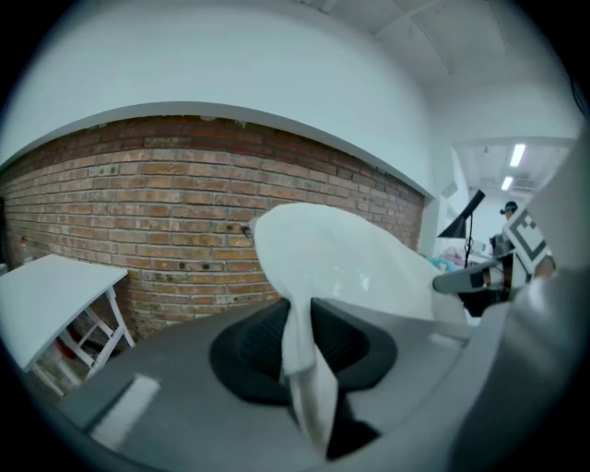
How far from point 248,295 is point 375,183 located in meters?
1.062

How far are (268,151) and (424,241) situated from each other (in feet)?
6.029

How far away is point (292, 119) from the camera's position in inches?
17.83

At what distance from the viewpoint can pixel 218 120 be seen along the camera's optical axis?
457mm

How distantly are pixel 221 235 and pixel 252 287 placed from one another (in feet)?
0.960

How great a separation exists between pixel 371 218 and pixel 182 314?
1266 mm

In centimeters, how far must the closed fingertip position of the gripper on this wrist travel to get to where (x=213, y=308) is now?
71.3

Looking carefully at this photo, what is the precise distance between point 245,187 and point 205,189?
0.560 ft

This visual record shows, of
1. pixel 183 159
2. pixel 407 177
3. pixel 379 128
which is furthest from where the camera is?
pixel 407 177

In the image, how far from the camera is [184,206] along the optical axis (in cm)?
47.7

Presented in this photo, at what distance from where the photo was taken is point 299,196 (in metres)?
0.668

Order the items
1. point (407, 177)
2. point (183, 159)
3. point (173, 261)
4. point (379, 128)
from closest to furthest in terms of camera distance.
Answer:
point (183, 159) → point (173, 261) → point (379, 128) → point (407, 177)

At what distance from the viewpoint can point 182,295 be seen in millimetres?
517

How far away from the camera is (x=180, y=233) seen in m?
0.485

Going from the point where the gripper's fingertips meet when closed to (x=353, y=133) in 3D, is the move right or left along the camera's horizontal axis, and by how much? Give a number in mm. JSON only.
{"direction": "right", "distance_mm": 274}

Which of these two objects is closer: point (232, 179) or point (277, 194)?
point (232, 179)

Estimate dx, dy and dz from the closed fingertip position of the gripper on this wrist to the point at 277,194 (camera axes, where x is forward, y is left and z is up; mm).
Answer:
(513, 96, 227)

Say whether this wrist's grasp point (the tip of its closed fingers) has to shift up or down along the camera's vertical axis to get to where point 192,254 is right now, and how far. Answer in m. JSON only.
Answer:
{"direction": "down", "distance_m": 0.043}

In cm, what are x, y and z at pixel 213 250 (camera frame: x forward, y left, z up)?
(55.2, 36.0, -7.7)

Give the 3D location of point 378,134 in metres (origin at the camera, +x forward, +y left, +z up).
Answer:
(0.639, -0.479, 0.574)

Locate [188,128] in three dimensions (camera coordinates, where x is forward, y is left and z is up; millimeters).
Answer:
(416, 454, 440)

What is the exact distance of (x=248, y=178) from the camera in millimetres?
561

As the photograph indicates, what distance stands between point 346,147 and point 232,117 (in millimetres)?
538

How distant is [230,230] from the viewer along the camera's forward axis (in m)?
0.568

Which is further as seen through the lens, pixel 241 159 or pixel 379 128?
pixel 379 128

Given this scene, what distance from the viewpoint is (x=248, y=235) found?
603mm

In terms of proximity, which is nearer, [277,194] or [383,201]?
[277,194]
